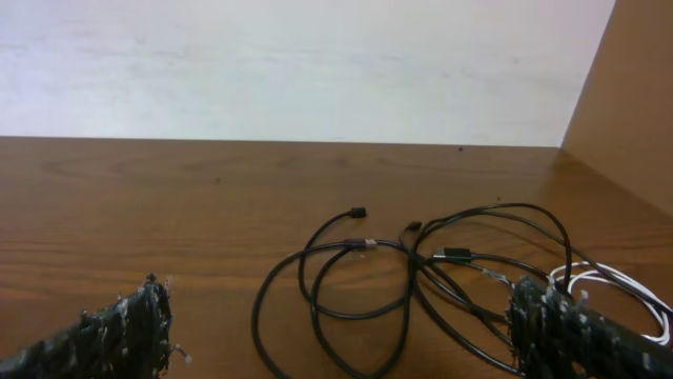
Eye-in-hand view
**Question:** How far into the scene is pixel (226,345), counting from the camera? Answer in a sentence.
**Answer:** The camera sees pixel (226,345) at a depth of 10.4 inches.

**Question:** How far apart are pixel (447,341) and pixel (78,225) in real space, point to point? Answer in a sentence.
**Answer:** Pixel (78,225) lies at a distance from pixel (447,341) of about 15.6 inches.

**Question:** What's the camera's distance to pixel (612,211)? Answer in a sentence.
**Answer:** The range from the camera to pixel (612,211) is 18.8 inches.

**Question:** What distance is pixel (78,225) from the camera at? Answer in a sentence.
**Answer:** From the viewpoint of this photo, pixel (78,225) is 14.7 inches away.

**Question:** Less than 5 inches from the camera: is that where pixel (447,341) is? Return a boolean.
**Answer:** False

